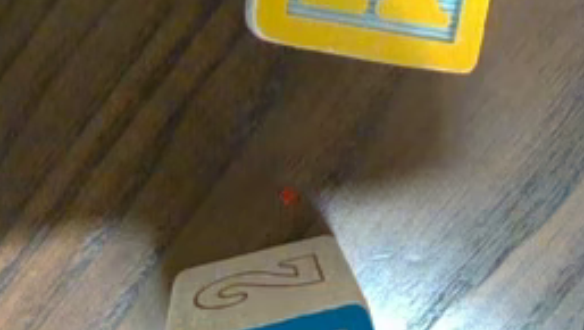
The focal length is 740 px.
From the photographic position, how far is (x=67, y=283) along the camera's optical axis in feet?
0.424

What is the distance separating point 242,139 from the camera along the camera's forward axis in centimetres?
12.7

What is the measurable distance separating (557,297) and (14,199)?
0.327 ft

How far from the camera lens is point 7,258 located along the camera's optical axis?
0.418ft

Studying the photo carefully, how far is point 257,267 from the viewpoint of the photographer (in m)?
0.122

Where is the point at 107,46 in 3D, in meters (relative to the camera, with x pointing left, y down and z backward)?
(0.030, -0.019, -0.122)

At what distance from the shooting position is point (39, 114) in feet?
0.403

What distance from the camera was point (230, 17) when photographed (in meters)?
0.122

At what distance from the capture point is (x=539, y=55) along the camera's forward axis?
0.422 ft

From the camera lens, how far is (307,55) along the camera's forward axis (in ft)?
0.409

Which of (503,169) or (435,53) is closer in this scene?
(435,53)

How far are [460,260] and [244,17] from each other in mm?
59

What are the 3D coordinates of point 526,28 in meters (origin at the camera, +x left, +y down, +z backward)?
(-0.041, -0.024, -0.127)

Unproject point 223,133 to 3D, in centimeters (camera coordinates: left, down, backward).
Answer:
(1.1, -0.6, -12.6)

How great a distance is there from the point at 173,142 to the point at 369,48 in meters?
0.045

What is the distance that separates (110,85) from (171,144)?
0.014 meters

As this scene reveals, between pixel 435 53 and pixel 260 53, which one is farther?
pixel 260 53

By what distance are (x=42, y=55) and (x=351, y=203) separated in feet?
0.189

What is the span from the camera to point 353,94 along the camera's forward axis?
12.7 centimetres

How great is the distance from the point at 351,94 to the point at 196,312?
4.5 cm

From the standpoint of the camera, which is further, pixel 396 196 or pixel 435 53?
pixel 396 196
